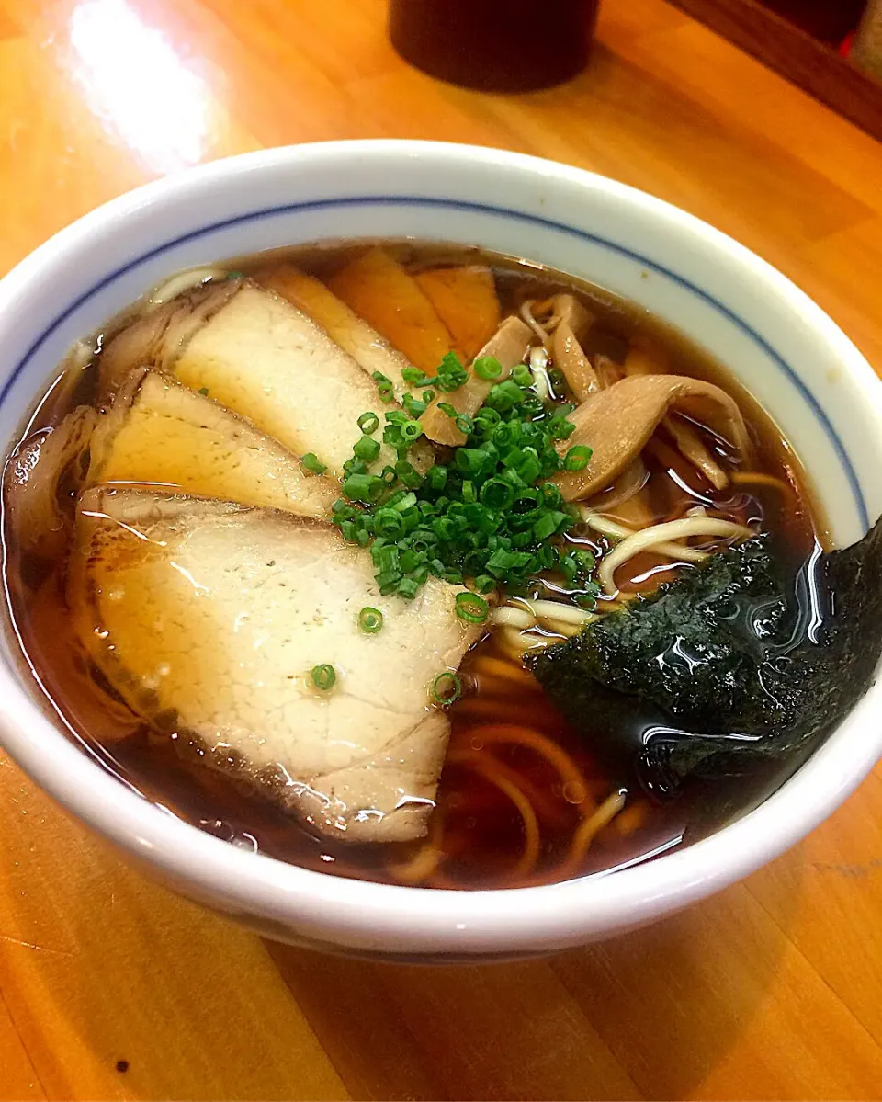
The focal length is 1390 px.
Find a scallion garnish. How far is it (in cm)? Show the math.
Position in the image: (466, 492)
Opposite edges: (343, 485), (576, 514)
Span in the image = sqrt((576 - 343)^2 + (514 - 485)^2) = 235 px
Real span ≈ 5.3 cm
Distance = focal length * real span / span in the image = 1390 * 5.3 / 235 = 31.3 cm
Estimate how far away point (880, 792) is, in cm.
31.4
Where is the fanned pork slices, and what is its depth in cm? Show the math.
Position in the image: (261, 646)
Opposite edges: (79, 516), (439, 771)
Span in the image = sqrt((439 - 79)^2 + (771 - 516)^2) = 441 px
Real span ≈ 9.3 cm
Distance = focal length * real span / span in the image = 1390 * 9.3 / 441 = 29.3 cm
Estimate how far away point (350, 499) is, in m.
0.315
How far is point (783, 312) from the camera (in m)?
0.324
